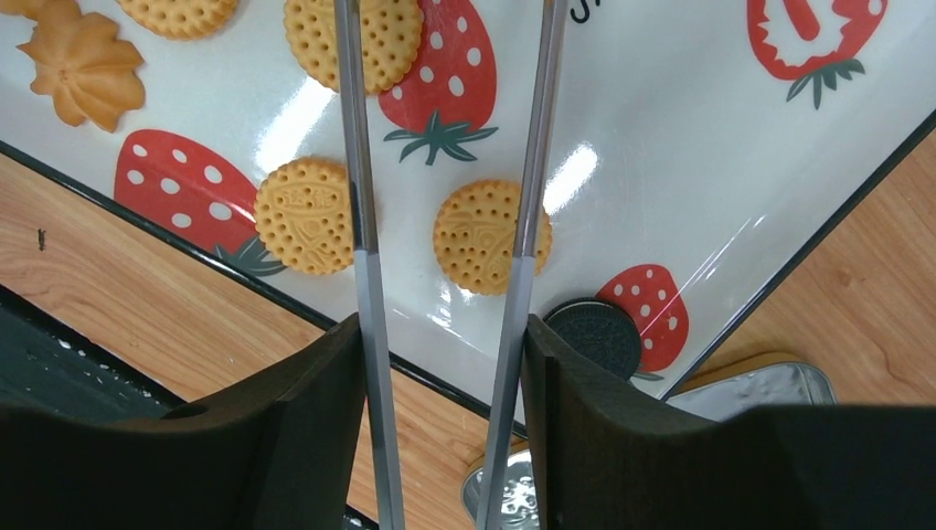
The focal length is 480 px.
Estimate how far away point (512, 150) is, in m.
0.19
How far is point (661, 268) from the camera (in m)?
0.20
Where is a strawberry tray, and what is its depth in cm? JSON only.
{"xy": [742, 107], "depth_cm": 18.0}
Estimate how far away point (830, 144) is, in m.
0.18
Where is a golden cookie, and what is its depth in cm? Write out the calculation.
Location: (476, 221)
Endpoints: (466, 288), (481, 180)
Size in pixels = √((481 − 466)² + (288 − 180)²) = 109 px
Actual size ≈ 4.5 cm
Depth = focal length × actual size / size in pixels = 480 × 4.5 / 109 = 19.8 cm
